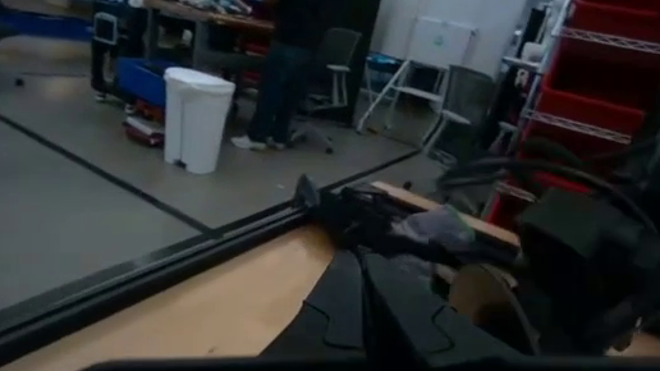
[request] How much distance lies between the surface at column 340, row 9 and the surface at column 12, row 363, point to point (centimeters)? Roughly is fine.
[reply] Just about 403 cm.
[request] What distance separates the surface at column 206, row 340 from the camera (centimeters)? Roughly is fine.
[reply] About 35 cm.
[request] distance camera the surface at column 481, row 233
Measure in centimeters. Roughly is fine.
[reply] Depth: 67 cm.
[request] Tell me how far into the scene the surface at column 12, row 363 sits, measured from the camera. Measure in centimeters. Roughly is fine.
[reply] It's 29 cm away.
[request] Of the surface at column 448, row 242 and the surface at column 340, row 9, is the latter farther from the camera? True or false?
[reply] True.
[request] Checking: how far is the surface at column 394, row 110 from my camera right now (centimeters)? Roughly is fine.
[reply] Approximately 527 cm.
[request] need distance the surface at column 193, row 120 to the surface at column 394, row 110
Measure in centimeters. Roughly is fine.
[reply] About 317 cm.
[request] I need to know: is the surface at column 193, row 120 over 200 cm from the camera? True or false?
[reply] True.
